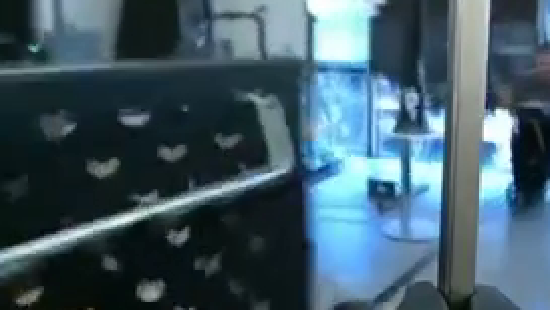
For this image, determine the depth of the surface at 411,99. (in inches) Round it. 157 inches
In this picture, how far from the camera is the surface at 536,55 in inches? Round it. 163 inches
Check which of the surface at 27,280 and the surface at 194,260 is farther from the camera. the surface at 194,260
